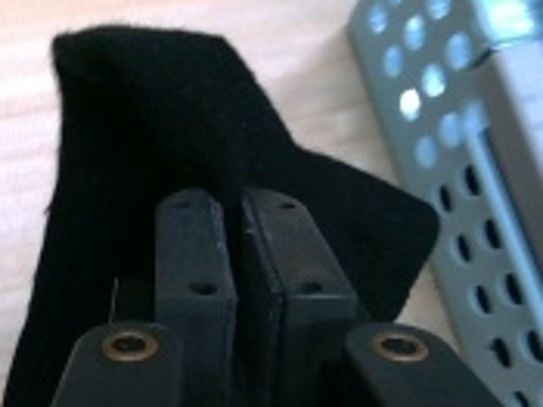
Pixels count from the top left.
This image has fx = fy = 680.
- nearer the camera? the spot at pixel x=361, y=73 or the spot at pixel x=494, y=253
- the spot at pixel x=494, y=253
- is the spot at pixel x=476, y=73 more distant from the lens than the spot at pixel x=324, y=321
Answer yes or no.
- yes
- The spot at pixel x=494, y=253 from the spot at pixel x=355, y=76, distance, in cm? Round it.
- about 8 centimetres
